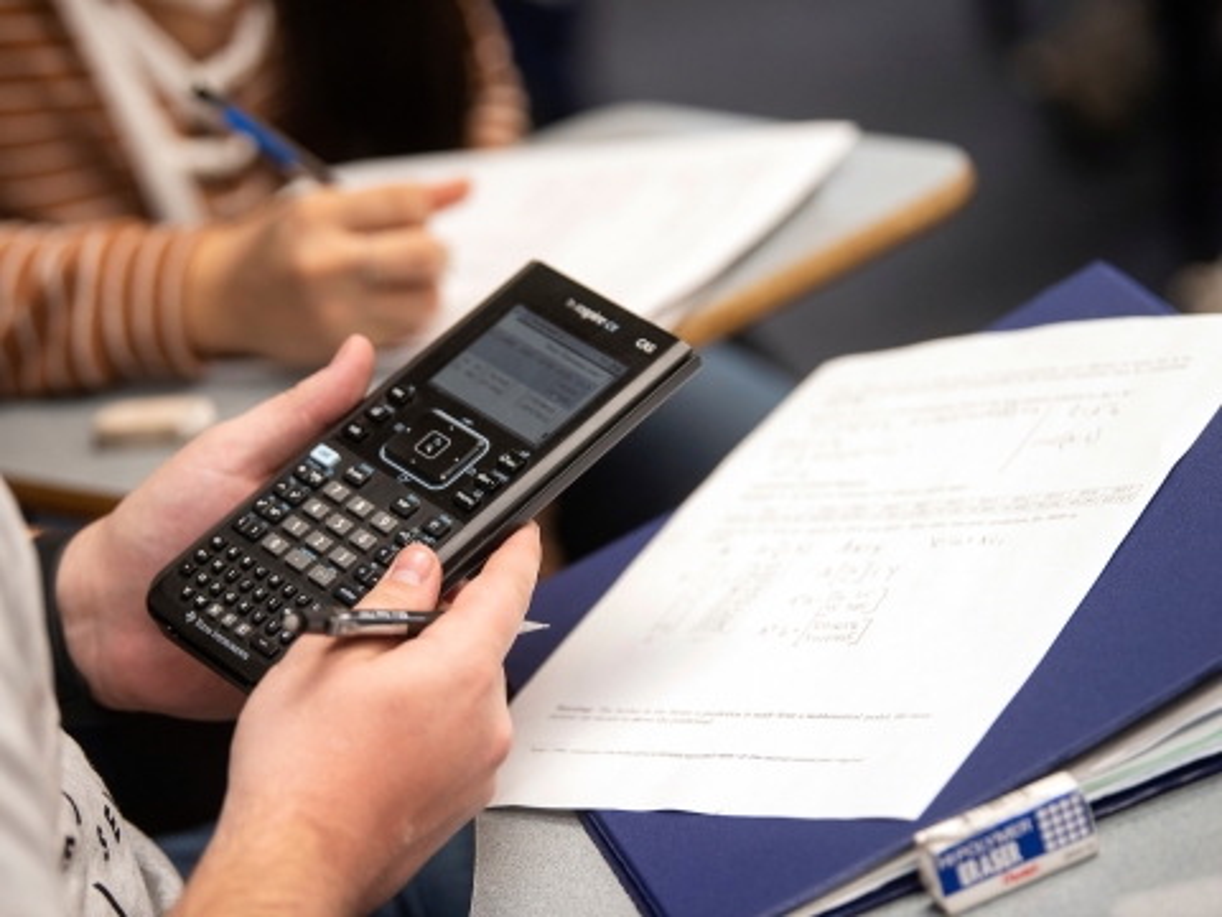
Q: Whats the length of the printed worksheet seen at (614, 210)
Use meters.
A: 0.244 meters
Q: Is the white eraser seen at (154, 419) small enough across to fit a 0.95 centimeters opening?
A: No
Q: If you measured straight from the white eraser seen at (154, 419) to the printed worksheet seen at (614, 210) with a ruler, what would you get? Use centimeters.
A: 25.2 centimeters
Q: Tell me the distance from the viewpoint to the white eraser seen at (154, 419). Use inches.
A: 35.9 inches
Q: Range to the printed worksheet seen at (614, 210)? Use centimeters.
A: 100.7 centimeters
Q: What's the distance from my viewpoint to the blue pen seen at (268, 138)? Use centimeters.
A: 99.7 centimeters
